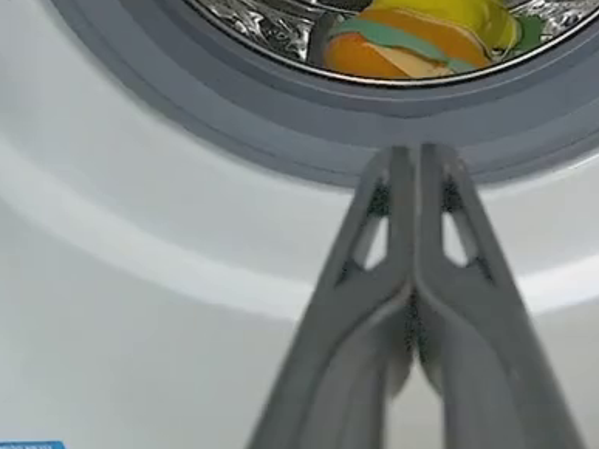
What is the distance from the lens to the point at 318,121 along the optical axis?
1.290 feet

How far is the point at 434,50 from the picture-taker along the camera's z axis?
1.624 feet

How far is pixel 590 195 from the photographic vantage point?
38.0 cm

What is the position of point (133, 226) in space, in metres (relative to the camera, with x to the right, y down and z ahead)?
(-0.085, 0.000, 0.415)

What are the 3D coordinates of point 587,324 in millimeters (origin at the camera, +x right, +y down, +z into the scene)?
(159, 58, 414)

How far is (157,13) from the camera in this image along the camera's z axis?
368 millimetres

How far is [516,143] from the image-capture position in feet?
1.186

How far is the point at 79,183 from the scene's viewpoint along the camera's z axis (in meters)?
0.402

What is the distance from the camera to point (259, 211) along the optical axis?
40.7 cm

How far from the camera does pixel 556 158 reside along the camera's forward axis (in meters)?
0.367

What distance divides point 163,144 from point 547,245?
0.678 feet

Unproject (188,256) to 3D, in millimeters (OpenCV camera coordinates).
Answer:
(-59, 16, 424)

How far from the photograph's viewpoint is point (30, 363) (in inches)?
18.37
